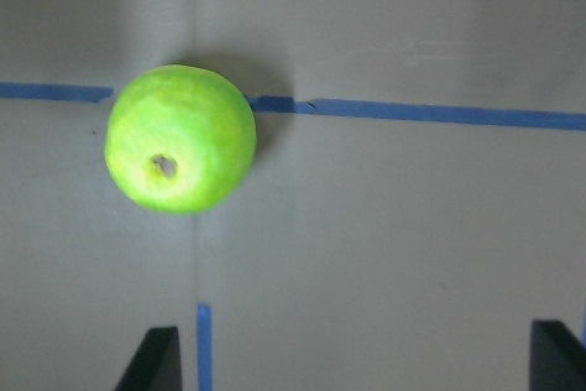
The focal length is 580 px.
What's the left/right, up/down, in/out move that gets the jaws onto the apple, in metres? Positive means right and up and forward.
(-0.076, 0.040, 0.129)

